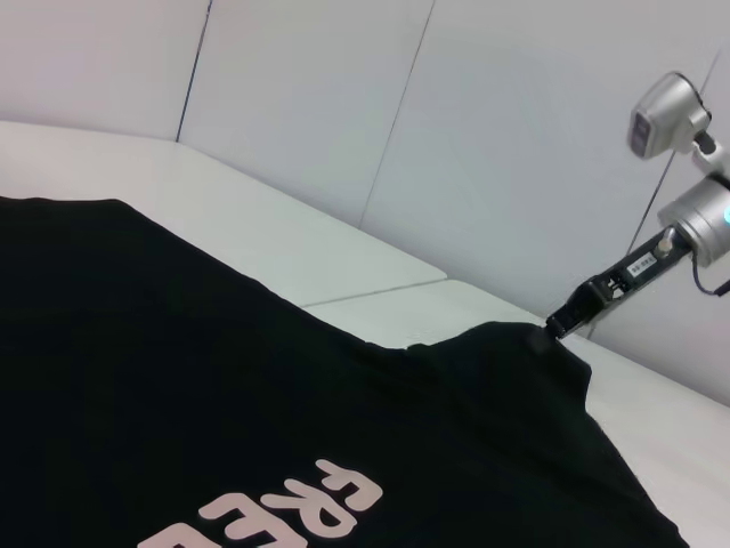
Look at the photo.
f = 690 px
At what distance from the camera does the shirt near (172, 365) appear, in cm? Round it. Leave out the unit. 48
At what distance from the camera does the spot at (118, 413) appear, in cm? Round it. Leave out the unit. 41
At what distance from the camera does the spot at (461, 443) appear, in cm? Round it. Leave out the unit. 50
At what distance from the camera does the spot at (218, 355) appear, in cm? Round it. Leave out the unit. 52
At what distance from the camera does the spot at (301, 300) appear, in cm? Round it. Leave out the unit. 69
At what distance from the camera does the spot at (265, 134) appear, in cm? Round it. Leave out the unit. 113
